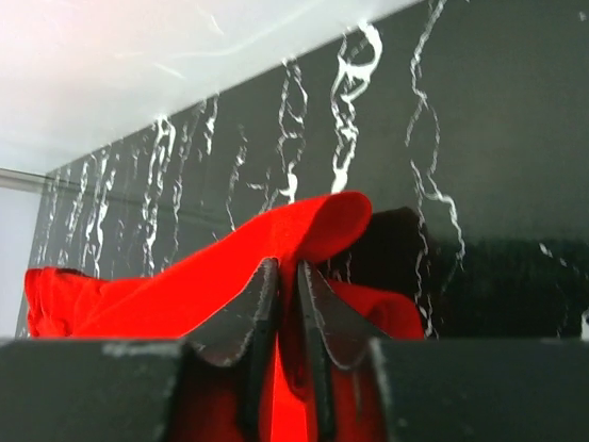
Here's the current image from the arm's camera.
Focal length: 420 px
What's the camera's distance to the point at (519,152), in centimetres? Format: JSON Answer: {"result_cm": 13.3}
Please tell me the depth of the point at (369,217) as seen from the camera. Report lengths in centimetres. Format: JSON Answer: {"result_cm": 16.1}
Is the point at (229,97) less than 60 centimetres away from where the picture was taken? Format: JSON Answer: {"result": true}
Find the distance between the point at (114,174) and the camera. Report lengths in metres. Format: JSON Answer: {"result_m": 0.439}
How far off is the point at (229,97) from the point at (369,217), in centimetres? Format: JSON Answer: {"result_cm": 16.3}
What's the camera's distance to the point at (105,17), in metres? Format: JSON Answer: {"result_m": 0.214}
